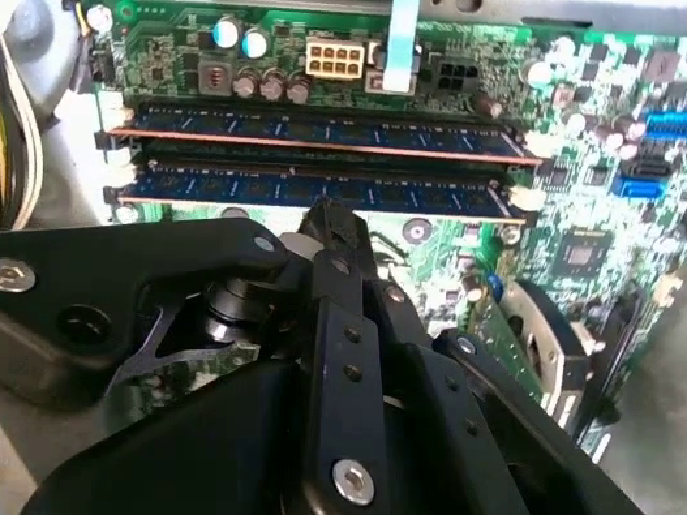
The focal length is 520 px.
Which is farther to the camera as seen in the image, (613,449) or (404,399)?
(613,449)

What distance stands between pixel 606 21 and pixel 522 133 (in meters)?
0.052

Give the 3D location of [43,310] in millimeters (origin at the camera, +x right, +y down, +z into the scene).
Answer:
(-39, 7, 65)

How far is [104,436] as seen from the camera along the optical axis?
0.215 ft

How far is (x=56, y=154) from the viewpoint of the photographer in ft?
0.654

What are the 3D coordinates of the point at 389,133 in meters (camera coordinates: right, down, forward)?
(0.015, -0.041, 0.172)

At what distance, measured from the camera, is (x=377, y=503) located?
0.202 ft

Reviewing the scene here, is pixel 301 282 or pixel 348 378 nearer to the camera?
pixel 348 378

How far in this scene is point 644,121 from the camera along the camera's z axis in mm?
190

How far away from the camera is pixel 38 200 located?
210 millimetres

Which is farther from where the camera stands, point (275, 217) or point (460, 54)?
point (275, 217)

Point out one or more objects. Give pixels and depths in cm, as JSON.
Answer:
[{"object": "motherboard", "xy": [582, 172], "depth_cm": 20.5}]

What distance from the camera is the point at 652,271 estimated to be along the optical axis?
231 millimetres

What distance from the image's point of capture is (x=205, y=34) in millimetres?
171

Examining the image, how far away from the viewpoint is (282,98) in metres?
0.176

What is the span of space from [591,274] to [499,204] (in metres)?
0.075

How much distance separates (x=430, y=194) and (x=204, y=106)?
0.280 ft

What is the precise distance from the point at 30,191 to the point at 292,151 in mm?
102
